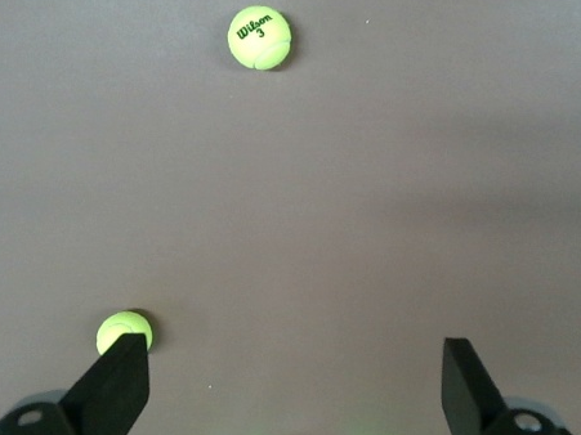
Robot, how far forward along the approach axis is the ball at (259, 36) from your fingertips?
37.6 cm
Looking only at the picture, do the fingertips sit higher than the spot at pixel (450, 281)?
No
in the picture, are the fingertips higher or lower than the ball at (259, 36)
Lower
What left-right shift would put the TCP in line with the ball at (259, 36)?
Left by 6.2 cm
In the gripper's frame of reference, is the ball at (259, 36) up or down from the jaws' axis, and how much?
Up by 17.7 cm
